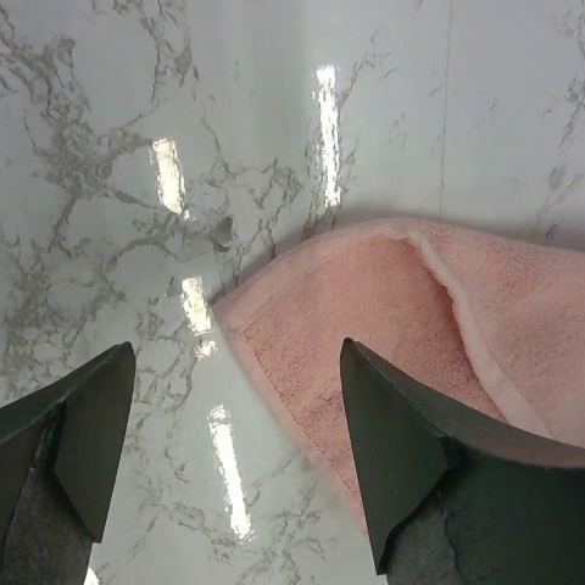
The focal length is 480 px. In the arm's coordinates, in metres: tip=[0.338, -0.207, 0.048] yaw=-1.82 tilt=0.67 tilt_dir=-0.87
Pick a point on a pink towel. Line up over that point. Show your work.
Pink towel: at (507, 326)
Where the gripper would land: (193, 312)
Offset right in the picture ≈ 0.151 m
Offset up in the picture ≈ -0.026 m
Picture right, in the arm's axes = (cos(yaw), sin(yaw)) = (cos(-1.82), sin(-1.82)) = (-0.247, -0.969)
Picture up, in the arm's axes = (-sin(yaw), cos(yaw)) = (0.969, -0.247)
Move = offset right × picture right + offset up × picture up = 0.151 × (-0.247, -0.969) + (-0.026) × (0.969, -0.247) = (-0.062, -0.140) m
Goal = tip + move = (0.338, -0.207) + (-0.062, -0.140) = (0.276, -0.347) m
Length of the move = √((-0.062)² + (-0.140)²) = 0.153 m
Lined up already (within 0.02 m)? 0.153 ≥ 0.02, so no
